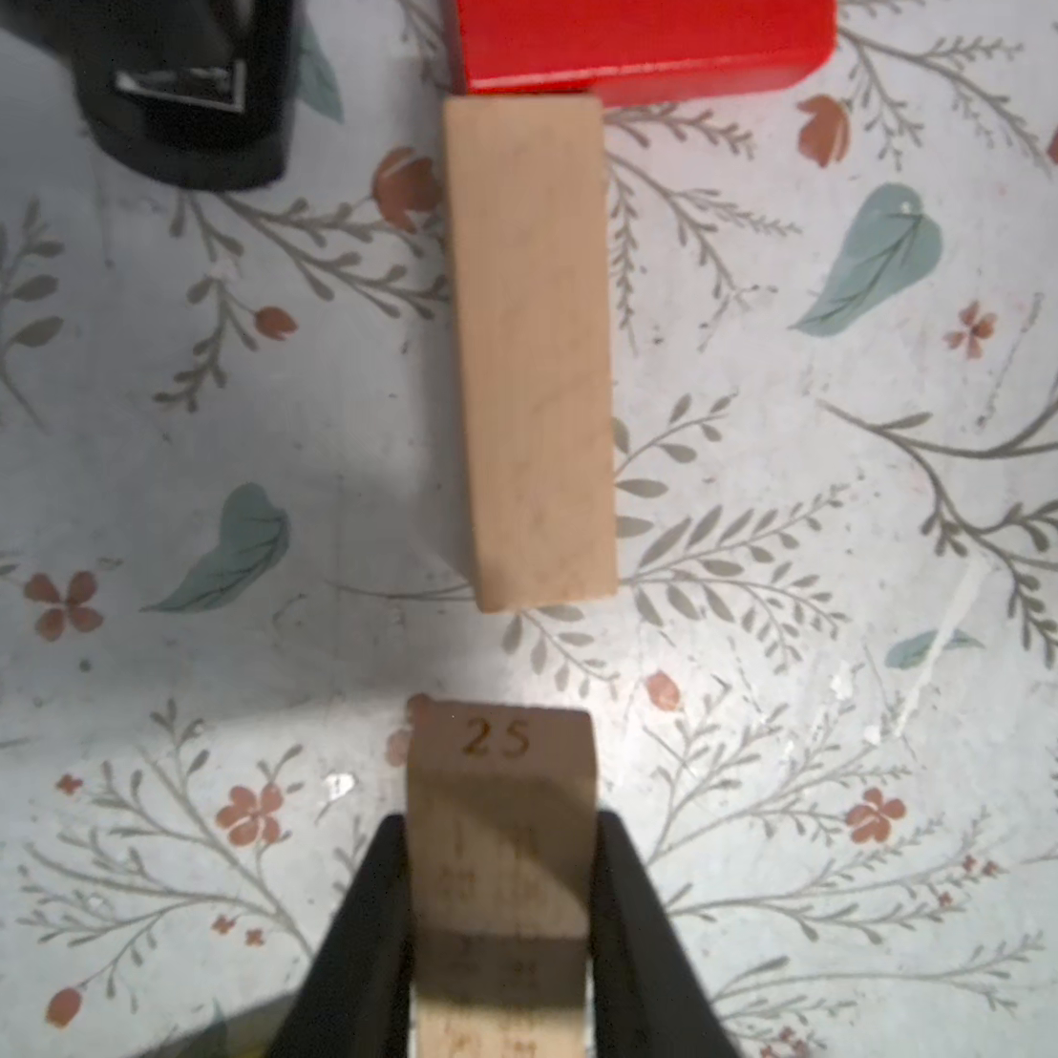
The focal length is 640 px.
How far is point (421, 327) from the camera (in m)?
0.11
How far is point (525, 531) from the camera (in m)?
0.11
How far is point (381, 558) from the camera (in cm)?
11.7
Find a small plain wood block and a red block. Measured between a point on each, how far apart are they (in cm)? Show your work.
Small plain wood block: pixel (527, 157), depth ≈ 9.6 cm
Red block: pixel (623, 5), depth ≈ 9.4 cm
Offset in the image plane ≈ 2.4 cm
Depth offset = 9.6 - 9.4 = 0.2 cm
Distance = sqrt(offset in the image plane^2 + depth offset^2) = sqrt(2.4^2 + 0.2^2) = 2.4 cm
